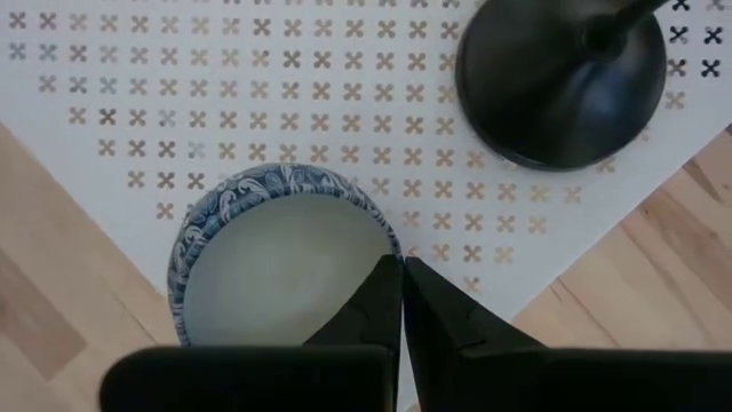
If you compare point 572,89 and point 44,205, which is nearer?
point 572,89

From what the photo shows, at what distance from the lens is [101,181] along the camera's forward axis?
0.450ft

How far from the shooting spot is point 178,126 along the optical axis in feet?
0.444

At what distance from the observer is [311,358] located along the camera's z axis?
3.6 cm

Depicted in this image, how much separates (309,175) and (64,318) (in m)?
0.313

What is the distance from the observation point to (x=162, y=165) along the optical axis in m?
0.136

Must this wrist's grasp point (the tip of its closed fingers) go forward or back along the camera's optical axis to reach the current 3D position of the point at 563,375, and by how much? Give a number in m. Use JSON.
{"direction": "back", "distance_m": 0.074}

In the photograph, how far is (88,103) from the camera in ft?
0.447

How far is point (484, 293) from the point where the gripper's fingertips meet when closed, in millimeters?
41

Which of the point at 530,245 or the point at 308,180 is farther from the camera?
the point at 530,245

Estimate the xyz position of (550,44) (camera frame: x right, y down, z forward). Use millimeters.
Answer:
(55, -48, 109)

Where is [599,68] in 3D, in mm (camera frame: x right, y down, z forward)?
(68, -40, 107)

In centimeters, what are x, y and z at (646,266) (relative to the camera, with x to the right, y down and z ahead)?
(21.5, 4.4, 28.3)

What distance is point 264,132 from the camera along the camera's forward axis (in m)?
0.134

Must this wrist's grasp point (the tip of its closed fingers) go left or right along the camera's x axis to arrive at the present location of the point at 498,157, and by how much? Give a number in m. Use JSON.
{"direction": "right", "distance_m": 0.036}

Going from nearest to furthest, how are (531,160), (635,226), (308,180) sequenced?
(308,180) < (531,160) < (635,226)

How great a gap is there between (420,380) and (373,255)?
0.040 m

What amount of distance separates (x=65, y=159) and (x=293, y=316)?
0.105m

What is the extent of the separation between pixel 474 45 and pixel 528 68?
0.020 m

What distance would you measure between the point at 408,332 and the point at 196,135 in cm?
10.2

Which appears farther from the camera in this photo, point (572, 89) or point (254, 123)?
point (254, 123)

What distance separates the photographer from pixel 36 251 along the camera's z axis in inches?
11.67

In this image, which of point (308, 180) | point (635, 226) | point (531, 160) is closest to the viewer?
point (308, 180)

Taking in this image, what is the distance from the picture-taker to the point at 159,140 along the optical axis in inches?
5.35

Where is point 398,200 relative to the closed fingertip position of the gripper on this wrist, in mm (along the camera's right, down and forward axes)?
(1, -21, 24)

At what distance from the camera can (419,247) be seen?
0.437 ft

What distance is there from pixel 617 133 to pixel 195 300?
140 mm
